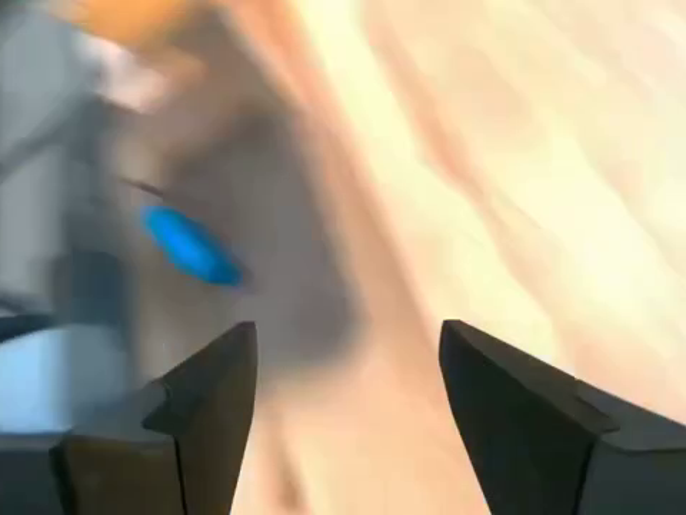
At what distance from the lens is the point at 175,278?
0.298 meters

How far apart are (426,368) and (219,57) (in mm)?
205

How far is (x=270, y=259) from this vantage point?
0.885 ft

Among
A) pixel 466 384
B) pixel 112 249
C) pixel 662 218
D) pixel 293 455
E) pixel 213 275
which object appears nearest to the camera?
pixel 466 384

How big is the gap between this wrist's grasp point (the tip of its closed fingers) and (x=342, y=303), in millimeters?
135

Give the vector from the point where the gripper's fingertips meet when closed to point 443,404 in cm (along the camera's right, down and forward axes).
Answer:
(4.4, 4.7, 10.3)

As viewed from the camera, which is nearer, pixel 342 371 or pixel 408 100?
pixel 342 371

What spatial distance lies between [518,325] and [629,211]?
0.065m

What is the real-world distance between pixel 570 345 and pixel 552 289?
0.024 m

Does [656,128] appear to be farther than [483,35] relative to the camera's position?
No

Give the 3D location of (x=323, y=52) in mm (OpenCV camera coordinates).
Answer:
(-13, -130, 291)

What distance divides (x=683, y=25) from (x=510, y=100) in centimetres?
7.1

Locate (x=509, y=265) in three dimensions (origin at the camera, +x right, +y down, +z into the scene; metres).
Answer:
(0.074, 0.004, 0.216)

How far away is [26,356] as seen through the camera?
0.663 meters

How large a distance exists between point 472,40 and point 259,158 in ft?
0.455

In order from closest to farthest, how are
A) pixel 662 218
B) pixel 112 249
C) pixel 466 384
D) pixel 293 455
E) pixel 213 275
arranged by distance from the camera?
pixel 466 384 → pixel 662 218 → pixel 293 455 → pixel 213 275 → pixel 112 249

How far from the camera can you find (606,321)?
0.640 ft

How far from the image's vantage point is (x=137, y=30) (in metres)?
0.331

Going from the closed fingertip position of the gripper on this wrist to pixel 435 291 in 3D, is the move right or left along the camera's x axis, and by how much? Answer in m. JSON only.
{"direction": "right", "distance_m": 0.043}

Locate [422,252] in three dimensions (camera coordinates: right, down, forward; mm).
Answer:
(39, -2, 234)

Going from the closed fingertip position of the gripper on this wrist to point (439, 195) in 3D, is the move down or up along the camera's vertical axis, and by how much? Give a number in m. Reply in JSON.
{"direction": "up", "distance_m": 0.050}

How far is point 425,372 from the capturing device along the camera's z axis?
0.719ft

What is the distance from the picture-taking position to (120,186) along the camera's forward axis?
1.039 feet

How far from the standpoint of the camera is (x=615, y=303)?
0.642ft

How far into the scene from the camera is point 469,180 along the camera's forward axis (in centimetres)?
23.3

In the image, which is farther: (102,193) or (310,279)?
(102,193)

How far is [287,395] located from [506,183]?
153 mm
